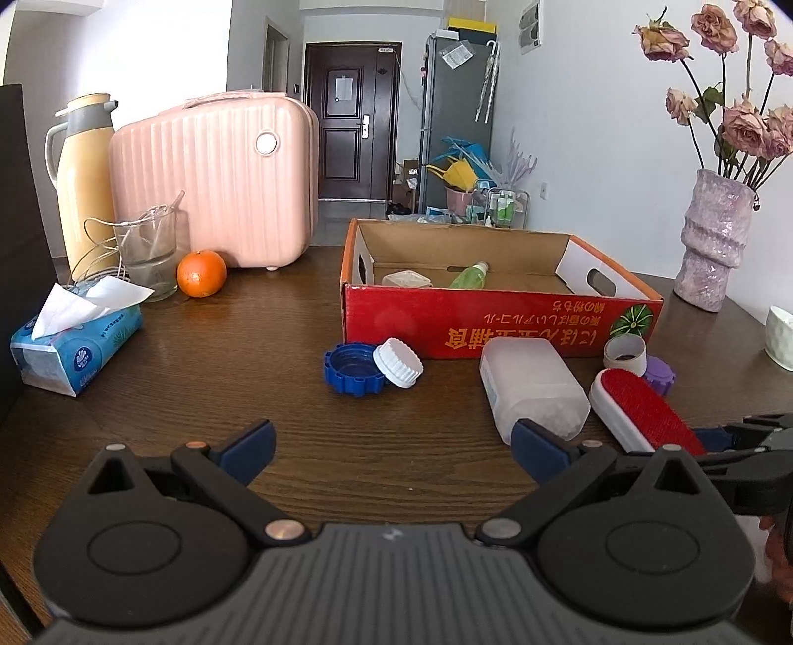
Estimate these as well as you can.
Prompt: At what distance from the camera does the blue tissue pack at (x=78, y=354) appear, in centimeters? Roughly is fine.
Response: 24 cm

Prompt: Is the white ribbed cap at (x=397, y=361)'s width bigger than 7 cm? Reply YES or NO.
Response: NO

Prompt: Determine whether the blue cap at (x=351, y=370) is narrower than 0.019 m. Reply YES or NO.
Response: NO

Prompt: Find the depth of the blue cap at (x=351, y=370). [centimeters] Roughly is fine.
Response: 29 cm

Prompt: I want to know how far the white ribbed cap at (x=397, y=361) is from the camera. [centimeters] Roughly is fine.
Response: 28 cm

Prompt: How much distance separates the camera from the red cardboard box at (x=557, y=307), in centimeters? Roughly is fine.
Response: 31 cm

